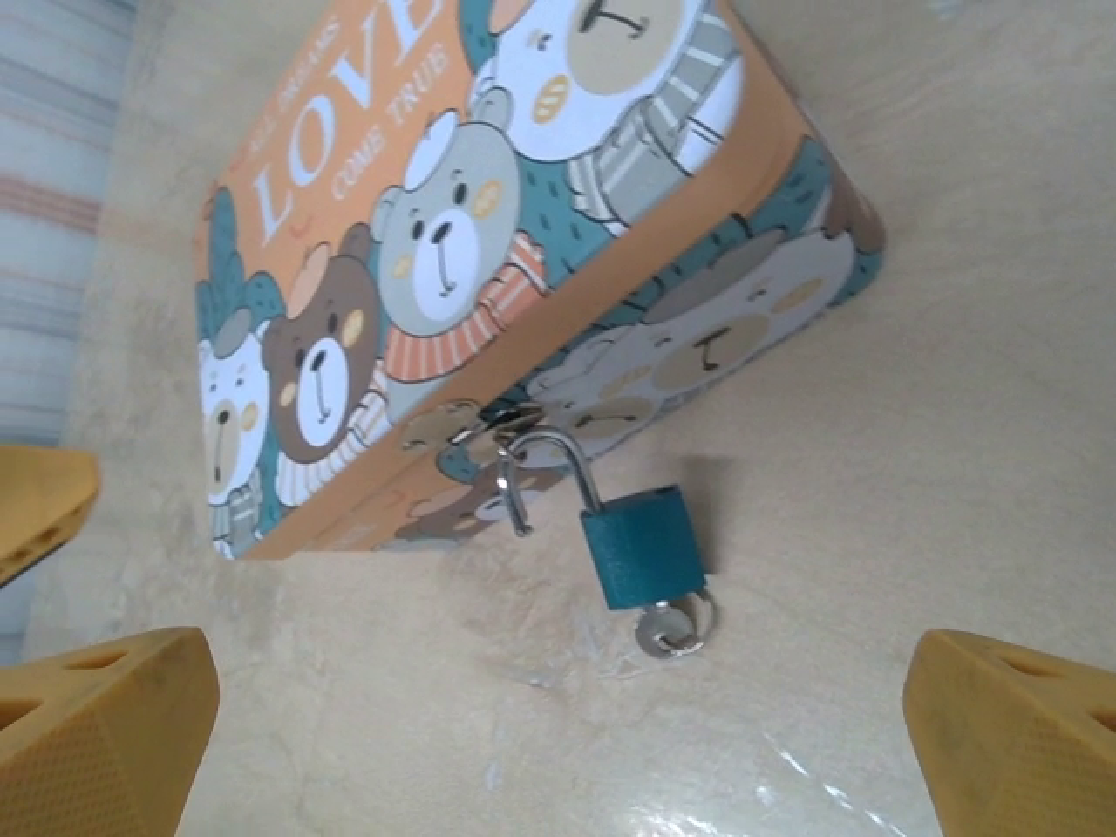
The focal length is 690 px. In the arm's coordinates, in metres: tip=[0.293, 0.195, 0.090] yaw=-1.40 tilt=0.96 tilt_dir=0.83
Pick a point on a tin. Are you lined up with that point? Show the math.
Tin: at (523, 210)
Spot straight below the gripper: (795, 630)
Error right in the picture: about -0.011 m
Error up in the picture: about 0.074 m
Picture right, in the arm's axes = (cos(yaw), sin(yaw)) = (cos(-1.40), sin(-1.40)) = (0.170, -0.985)
Picture up, in the arm's axes = (-sin(yaw), cos(yaw)) = (0.985, 0.170)
Move = error right * picture right + error up * picture up = -0.011 * (0.170, -0.985) + 0.074 * (0.985, 0.170) = (0.071, 0.023) m
New position = tip + move = (0.293, 0.195) + (0.071, 0.023) = (0.364, 0.218) m
Distance to move = sqrt(0.071^2 + 0.023^2) = 0.075 m
Lined up (within 0.02 m)? 0.075 >= 0.02, so no
